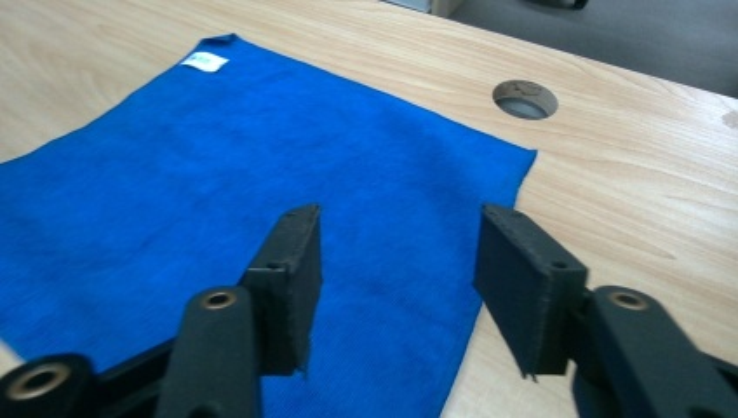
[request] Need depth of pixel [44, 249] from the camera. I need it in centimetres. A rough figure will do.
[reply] 21
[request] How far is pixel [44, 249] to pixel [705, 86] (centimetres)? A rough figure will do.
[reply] 173
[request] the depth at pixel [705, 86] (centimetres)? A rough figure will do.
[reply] 125
